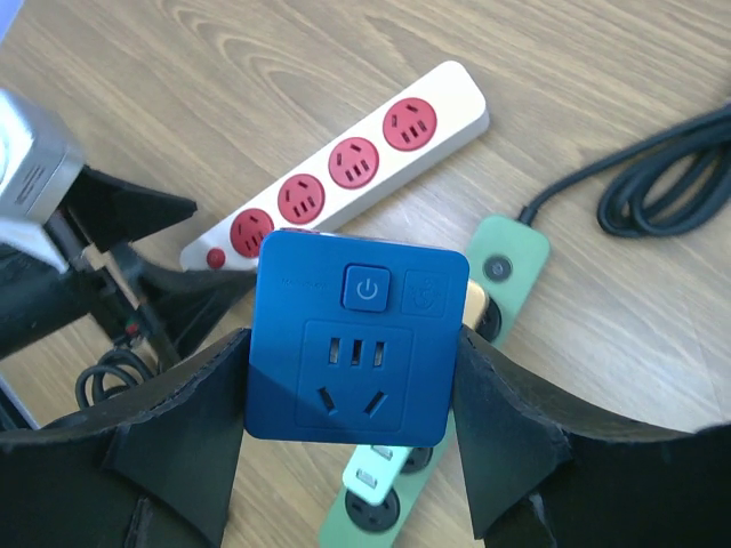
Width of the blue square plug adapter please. 2.3in.
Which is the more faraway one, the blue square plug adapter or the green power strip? The green power strip.
